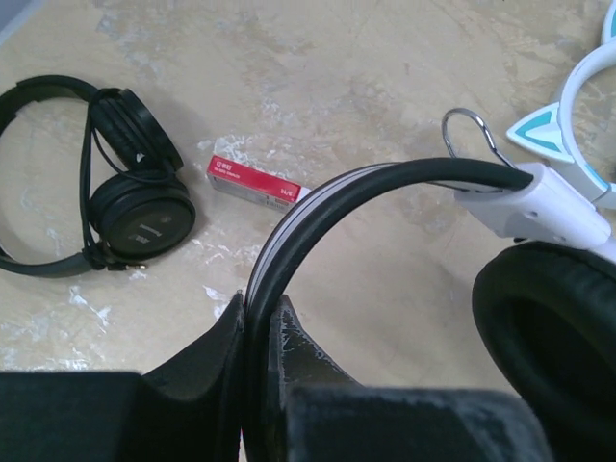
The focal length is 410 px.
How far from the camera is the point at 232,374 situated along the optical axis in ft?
0.265

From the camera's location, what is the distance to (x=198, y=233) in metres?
0.322

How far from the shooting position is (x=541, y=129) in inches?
12.87

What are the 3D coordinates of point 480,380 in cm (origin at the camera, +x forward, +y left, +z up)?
(32.3, -13.3, -11.5)

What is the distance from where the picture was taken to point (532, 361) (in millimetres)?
188

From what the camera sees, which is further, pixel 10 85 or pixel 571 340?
pixel 10 85

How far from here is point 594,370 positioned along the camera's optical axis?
6.50 inches

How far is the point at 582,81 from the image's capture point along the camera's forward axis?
0.343 metres

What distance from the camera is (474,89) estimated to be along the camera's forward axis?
1.185 feet

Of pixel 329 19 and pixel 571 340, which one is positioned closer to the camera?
pixel 571 340

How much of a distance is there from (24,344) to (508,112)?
43.3cm

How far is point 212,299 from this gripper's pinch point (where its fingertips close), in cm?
18.0

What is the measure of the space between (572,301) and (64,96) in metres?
0.368

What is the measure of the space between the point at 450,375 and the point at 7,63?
441mm

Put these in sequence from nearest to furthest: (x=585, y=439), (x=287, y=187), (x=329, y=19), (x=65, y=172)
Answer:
(x=585, y=439)
(x=287, y=187)
(x=65, y=172)
(x=329, y=19)

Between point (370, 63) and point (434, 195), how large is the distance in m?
0.126

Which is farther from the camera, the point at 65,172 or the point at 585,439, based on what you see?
the point at 65,172

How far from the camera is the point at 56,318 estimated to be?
0.996 ft

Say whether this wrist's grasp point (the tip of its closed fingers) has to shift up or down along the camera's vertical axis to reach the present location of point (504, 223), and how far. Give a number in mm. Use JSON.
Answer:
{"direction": "up", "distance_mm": 29}

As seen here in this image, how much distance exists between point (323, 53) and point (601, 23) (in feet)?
0.829

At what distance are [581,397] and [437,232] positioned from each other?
7.01 inches

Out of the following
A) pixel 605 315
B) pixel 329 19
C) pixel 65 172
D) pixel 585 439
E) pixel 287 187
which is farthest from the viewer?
pixel 329 19

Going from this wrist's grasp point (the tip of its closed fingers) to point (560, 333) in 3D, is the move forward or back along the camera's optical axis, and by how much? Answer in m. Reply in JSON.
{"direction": "forward", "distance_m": 0.026}

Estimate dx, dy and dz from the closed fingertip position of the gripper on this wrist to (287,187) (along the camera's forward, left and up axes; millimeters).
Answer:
(147, 0, 57)

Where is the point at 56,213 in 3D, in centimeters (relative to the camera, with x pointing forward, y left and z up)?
(31.5, 19.9, 1.4)

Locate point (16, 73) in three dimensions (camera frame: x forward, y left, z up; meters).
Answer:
(0.331, 0.243, 0.131)

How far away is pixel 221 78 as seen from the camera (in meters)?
0.344
